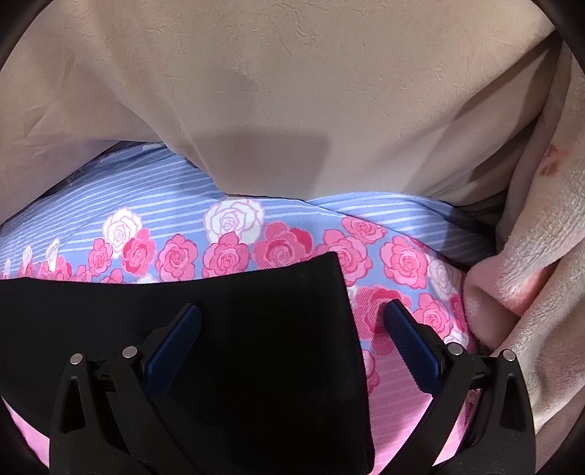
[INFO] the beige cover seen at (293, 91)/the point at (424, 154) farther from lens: The point at (424, 154)
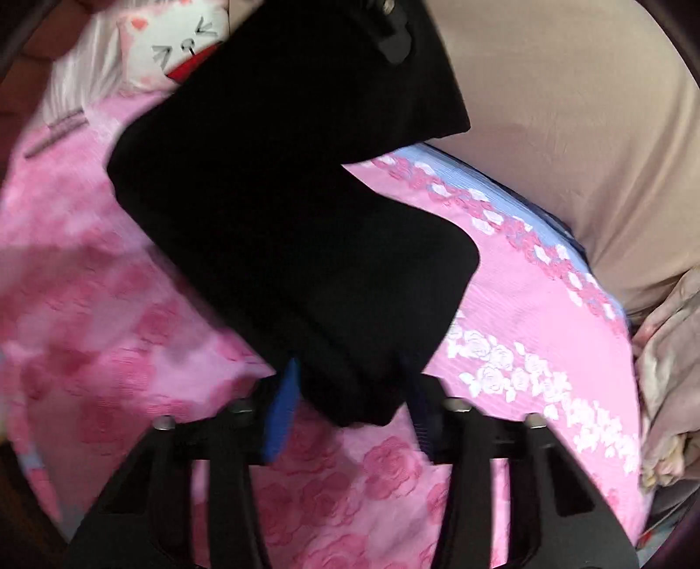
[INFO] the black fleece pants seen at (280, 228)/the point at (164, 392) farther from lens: The black fleece pants seen at (280, 228)
